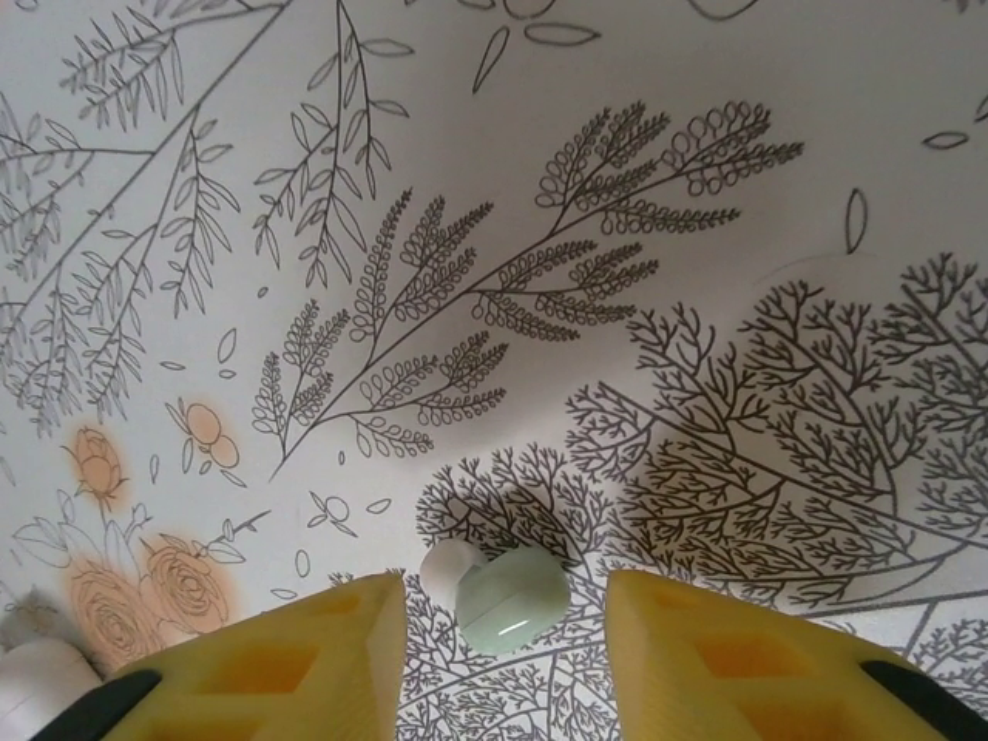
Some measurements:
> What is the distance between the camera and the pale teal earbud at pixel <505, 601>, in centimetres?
About 9.6 cm.
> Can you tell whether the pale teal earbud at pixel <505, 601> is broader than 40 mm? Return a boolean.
False
